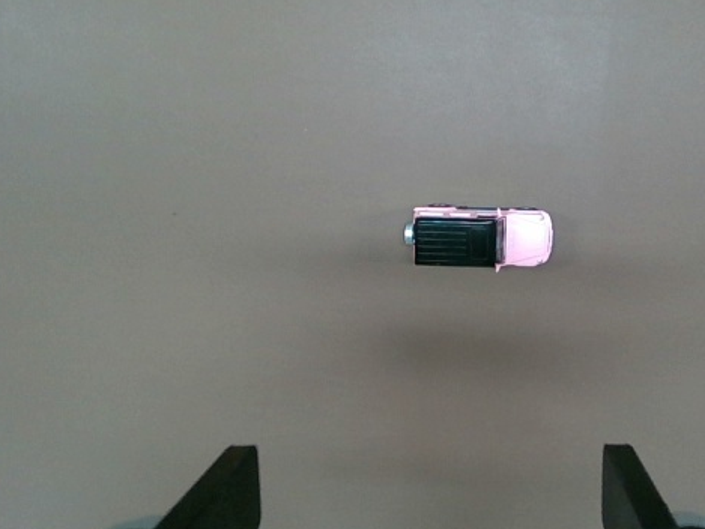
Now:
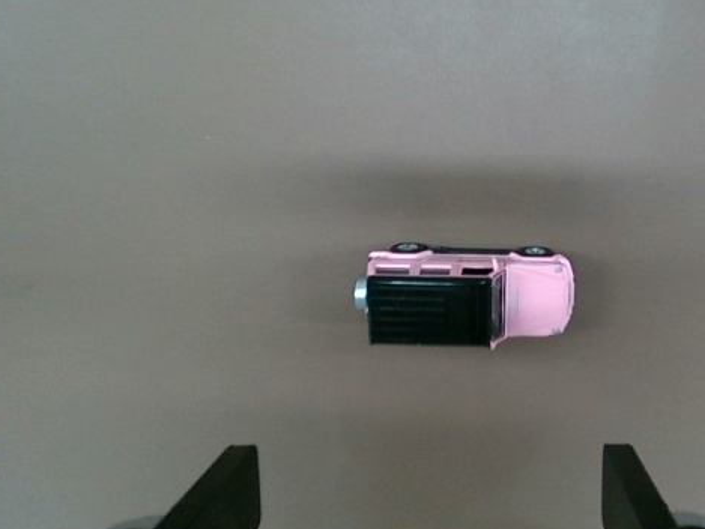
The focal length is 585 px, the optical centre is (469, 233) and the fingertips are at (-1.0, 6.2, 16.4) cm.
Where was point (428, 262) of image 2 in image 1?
[454, 212]
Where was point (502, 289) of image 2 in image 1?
[504, 229]
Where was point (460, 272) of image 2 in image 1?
[476, 217]
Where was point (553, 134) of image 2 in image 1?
[538, 130]
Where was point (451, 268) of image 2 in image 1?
[470, 215]
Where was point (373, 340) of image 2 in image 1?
[417, 262]
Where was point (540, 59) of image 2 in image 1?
[530, 81]
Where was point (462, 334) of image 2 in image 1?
[477, 258]
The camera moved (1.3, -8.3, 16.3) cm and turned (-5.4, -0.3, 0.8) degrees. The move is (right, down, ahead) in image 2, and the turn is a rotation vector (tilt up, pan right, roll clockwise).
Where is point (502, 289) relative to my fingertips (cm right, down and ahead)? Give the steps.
In image 1: (504, 229)
Lens distortion: small
Corrected for the turn = (504, 229) rotated by (5.4, 0.3, -0.8) degrees = (507, 173)
Shift in y = 173 − 289 = -116 px
Pixels from centre = 173 − 233 = -60 px
Depth = (focal length × move down − pixels from centre × move ahead) ÷ shift = (585 × (-8.3) − (-60) × 16.3) ÷ (-116) = (-4855.5 − (-978)) ÷ (-116) = -3877.5 ÷ (-116) = 33.4 cm
Right of the camera = (x − centre x) × depth ÷ focal length = (502 − 469) × 33.4 ÷ 585 = 1.9 cm
Down from the camera = (y − centre y) × depth ÷ focal length = (289 − 233) × 33.4 ÷ 585 = 3.2 cm
From the fingertips = (right, down, depth) − fingertips = (1.9, 3.2, 33.4) − (-1.0, 6.2, 16.4) = (2.9, -3.0, 17.0) cm
Between the fingers? no
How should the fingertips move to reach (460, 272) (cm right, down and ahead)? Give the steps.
In image 1: (476, 217)
Lens distortion: small
Corrected for the turn = (476, 217) rotated by (5.4, 0.3, -0.8) degrees = (479, 161)
Shift in y = 161 − 272 = -111 px
Pixels from centre = 161 − 233 = -72 px
Depth = (focal length × move down − pixels from centre × move ahead) ÷ shift = (585 × (-8.3) − (-72) × 16.3) ÷ (-111) = (-4855.5 − (-1173.6)) ÷ (-111) = -3681.9 ÷ (-111) = 33.2 cm
Right of the camera = (x − centre x) × depth ÷ focal length = (460 − 469) × 33.2 ÷ 585 = -0.5 cm
Down from the camera = (y − centre y) × depth ÷ focal length = (272 − 233) × 33.2 ÷ 585 = 2.2 cm
From the fingertips = (right, down, depth) − fingertips = (-0.5, 2.2, 33.2) − (-1.0, 6.2, 16.4) = (0.5, -4.0, 16.8) cm
Between the fingers? no
